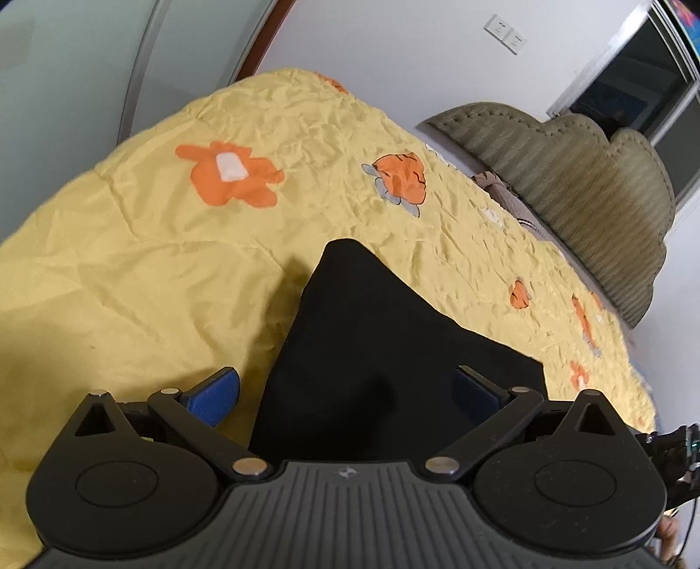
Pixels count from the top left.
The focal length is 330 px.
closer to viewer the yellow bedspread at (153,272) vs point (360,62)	the yellow bedspread at (153,272)
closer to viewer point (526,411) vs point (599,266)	point (526,411)
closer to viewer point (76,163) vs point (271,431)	point (271,431)
